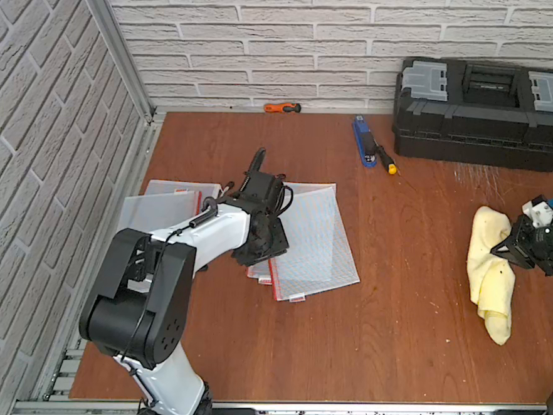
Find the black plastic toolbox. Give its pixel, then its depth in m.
(510, 120), 0.987 m
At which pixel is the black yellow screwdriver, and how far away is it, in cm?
(390, 167), 108.7 cm
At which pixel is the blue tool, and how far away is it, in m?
(368, 150), 1.091 m
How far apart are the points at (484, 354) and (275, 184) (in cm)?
49.9
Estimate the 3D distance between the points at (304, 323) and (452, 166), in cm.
52.0
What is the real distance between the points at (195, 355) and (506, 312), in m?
0.569
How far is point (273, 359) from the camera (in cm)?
83.6
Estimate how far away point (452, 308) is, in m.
0.898
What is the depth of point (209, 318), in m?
0.881
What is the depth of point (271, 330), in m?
0.869
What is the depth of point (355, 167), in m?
1.120
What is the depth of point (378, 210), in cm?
104.0
